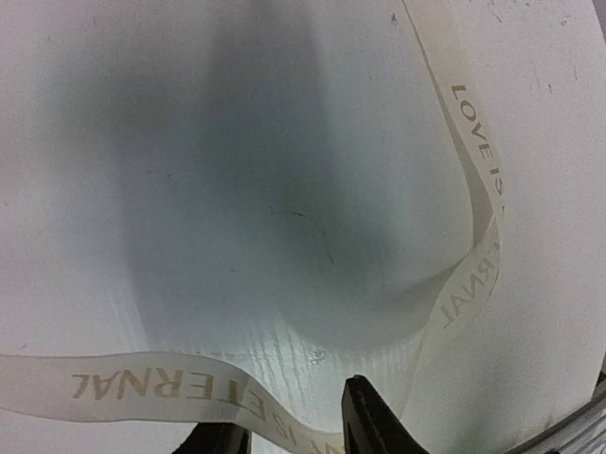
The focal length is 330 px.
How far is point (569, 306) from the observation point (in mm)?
148

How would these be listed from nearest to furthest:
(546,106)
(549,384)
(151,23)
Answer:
(151,23) → (546,106) → (549,384)

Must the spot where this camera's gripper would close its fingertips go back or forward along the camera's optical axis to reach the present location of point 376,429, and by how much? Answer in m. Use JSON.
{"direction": "back", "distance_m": 0.030}

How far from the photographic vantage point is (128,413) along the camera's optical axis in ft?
0.414

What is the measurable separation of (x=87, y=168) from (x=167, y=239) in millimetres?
46

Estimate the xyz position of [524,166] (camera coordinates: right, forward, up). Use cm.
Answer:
(11.1, 13.0, 2.9)

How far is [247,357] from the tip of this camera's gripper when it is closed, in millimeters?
44

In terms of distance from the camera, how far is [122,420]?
0.130 meters

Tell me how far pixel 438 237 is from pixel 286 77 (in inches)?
3.58

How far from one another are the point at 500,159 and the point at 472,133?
20 mm

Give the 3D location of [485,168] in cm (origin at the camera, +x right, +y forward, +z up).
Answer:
(8.5, 12.8, 2.6)

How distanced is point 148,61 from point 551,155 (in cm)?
19.5

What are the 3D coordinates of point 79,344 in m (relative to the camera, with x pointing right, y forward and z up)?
(-0.102, 0.123, -0.055)

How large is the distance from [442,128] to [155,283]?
135mm

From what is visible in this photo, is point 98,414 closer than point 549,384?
Yes

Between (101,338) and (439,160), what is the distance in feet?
0.548

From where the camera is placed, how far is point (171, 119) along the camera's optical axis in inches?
4.48

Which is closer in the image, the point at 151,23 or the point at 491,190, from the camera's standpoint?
the point at 151,23

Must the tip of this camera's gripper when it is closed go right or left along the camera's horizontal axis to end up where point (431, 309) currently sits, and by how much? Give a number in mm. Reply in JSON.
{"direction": "right", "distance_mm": 59}

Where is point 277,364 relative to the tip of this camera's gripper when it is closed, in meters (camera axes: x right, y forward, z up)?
(-0.010, 0.039, -0.008)

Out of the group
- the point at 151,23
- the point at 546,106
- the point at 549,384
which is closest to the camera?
the point at 151,23

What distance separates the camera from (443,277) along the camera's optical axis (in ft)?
0.440

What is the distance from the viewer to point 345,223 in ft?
0.413

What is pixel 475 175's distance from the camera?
128mm

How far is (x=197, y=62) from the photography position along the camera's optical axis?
0.111 m

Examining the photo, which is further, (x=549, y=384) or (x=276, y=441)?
(x=549, y=384)

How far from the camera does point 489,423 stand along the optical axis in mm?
155
